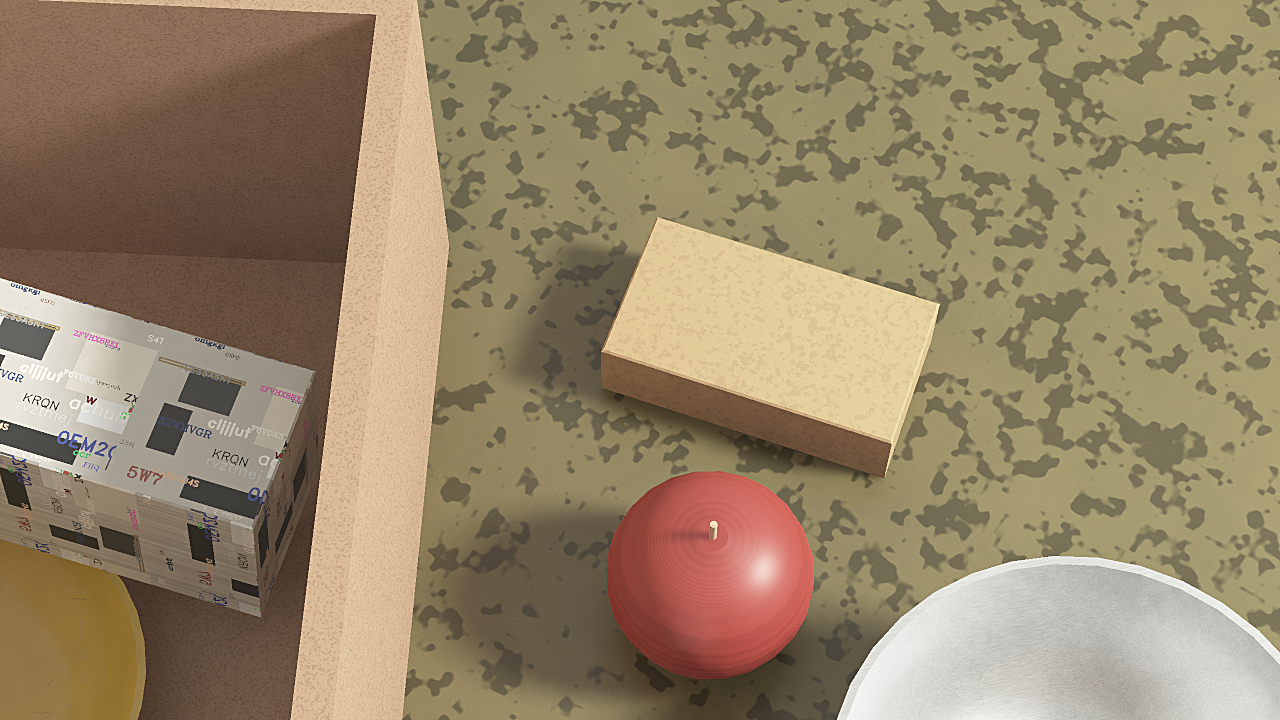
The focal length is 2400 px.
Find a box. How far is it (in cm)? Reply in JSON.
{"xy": [768, 346], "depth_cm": 89.7}
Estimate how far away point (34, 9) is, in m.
0.80
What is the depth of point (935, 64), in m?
0.99
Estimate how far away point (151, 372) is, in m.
0.81
